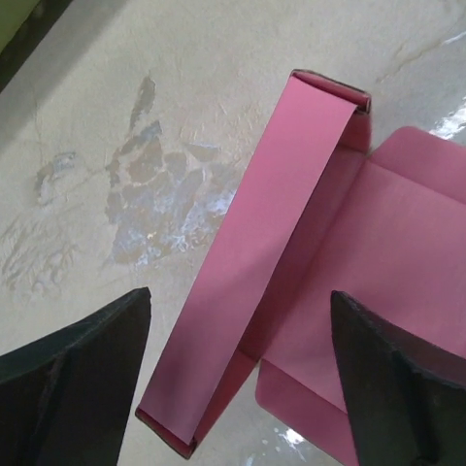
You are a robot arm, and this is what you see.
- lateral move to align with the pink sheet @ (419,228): 8.2cm right
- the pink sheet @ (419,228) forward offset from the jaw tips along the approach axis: 3.8cm
